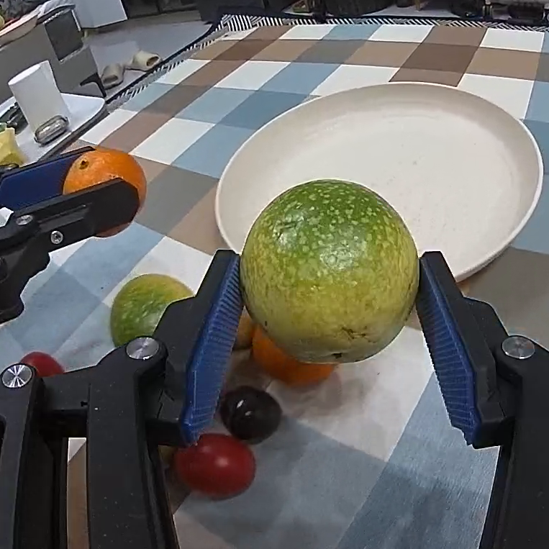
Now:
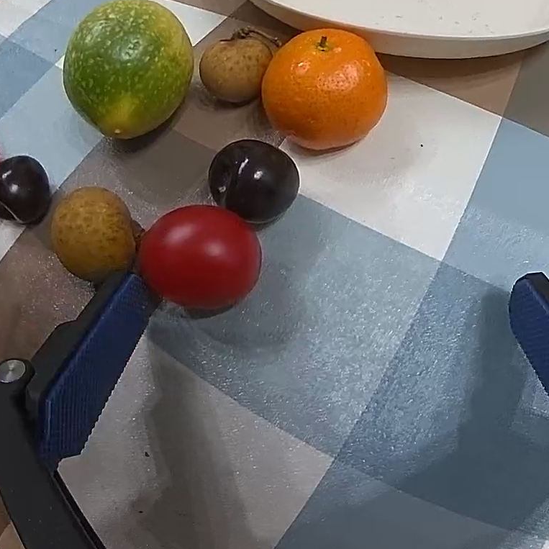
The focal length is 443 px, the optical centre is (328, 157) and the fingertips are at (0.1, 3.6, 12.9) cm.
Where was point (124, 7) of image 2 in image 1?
[147, 289]
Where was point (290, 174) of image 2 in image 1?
[273, 409]
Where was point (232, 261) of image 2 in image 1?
[234, 468]
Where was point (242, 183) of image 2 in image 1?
[239, 419]
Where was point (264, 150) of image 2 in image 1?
[254, 394]
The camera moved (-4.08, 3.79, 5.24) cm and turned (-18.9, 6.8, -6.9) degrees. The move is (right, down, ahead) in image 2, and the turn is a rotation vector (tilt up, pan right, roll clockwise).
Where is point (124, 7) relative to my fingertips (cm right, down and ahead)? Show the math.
In image 1: (147, 289)
Lens distortion: too large to triangulate
Estimated depth ≈ 13.1 cm
Right of the camera ≈ -6.9 cm
Down from the camera ≈ -5.0 cm
Offset = (right, down, depth) - fingertips = (-6.9, -5.0, 13.1) - (0.1, 3.6, 12.9) = (-7.0, -8.6, 0.2) cm
If I closed now, would that point be between the fingertips? no
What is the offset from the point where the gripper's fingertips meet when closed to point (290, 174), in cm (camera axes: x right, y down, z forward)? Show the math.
In image 1: (273, 409)
Lens distortion: too large to triangulate
Estimated depth ≈ 12.5 cm
Right of the camera = (x - centre x) * depth / focal length = (290 - 328) * 12.5 / 443 = -1.1 cm
Down from the camera = (y - centre y) * depth / focal length = (174 - 157) * 12.5 / 443 = 0.5 cm
Offset = (right, down, depth) - fingertips = (-1.1, 0.5, 12.5) - (0.1, 3.6, 12.9) = (-1.2, -3.1, -0.4) cm
If I closed now, would that point be between the fingertips? no
